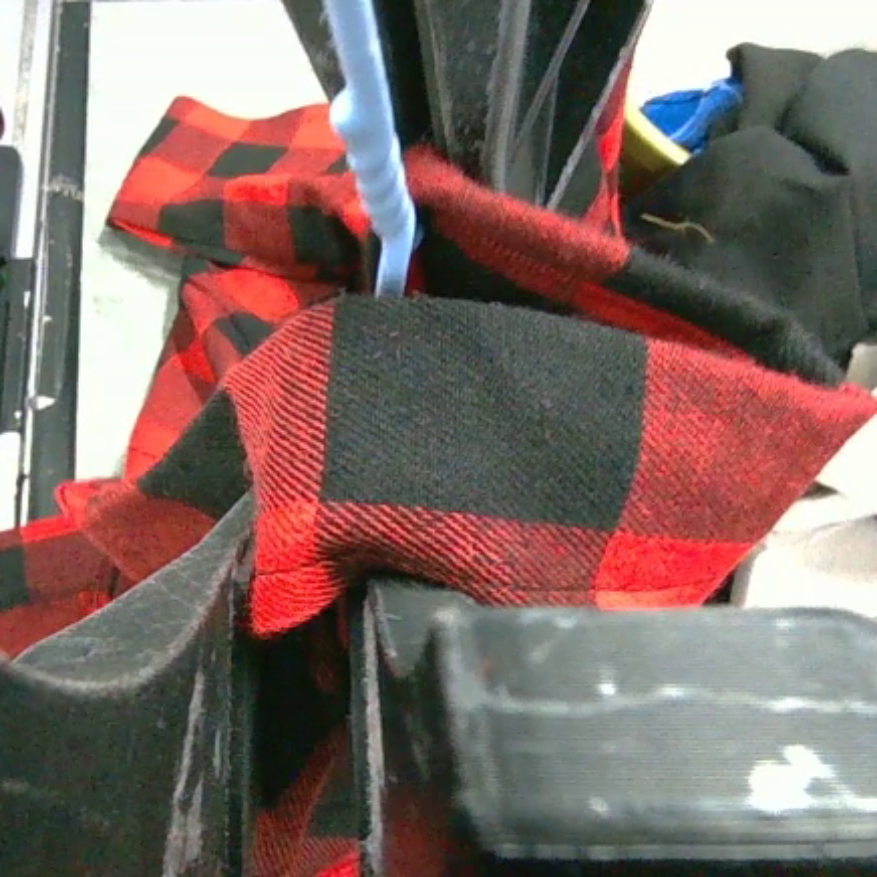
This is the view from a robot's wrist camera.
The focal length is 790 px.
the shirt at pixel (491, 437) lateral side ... Right.
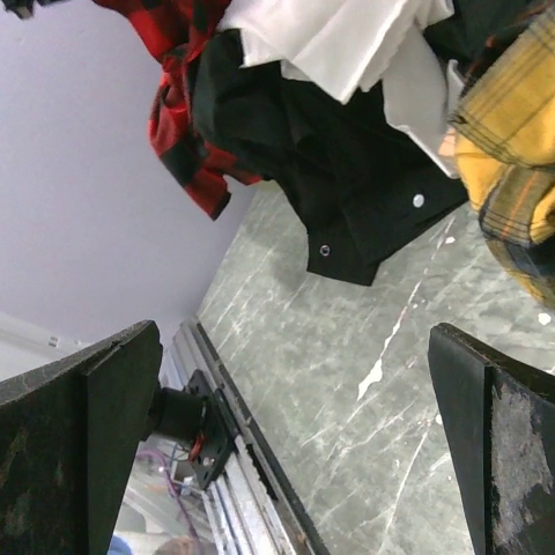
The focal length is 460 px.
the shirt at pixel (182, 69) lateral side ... Left.
